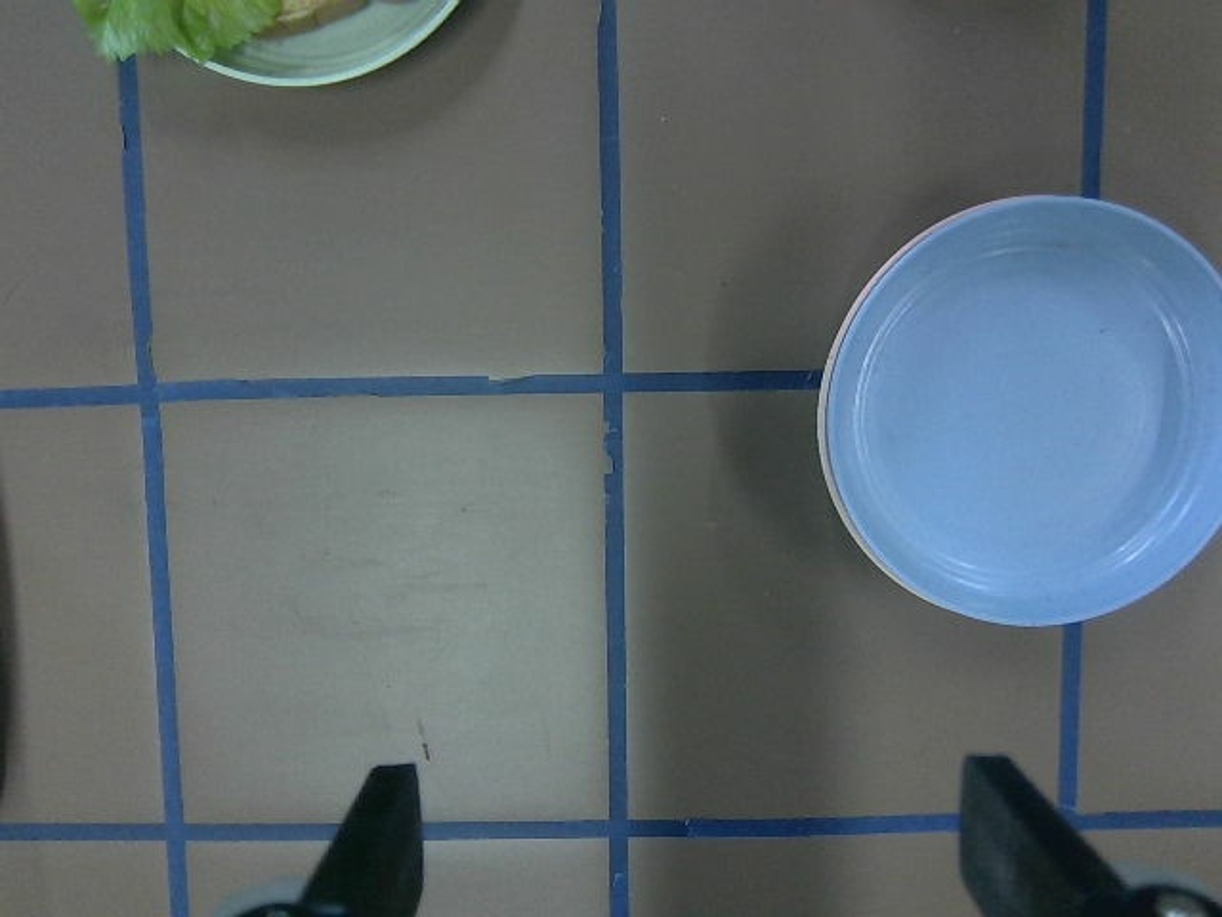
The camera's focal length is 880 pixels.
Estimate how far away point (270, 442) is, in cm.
46.1
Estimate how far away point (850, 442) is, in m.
0.445
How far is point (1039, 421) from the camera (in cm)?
44.8
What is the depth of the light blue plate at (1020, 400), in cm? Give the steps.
Actual size ≈ 20.5 cm
Edges: (1020, 197), (1020, 623)
Apparent size = 623 - 197 = 426 px
Distance from the camera = focal length * actual size / apparent size = 880 * 20.5 / 426 = 42.3 cm
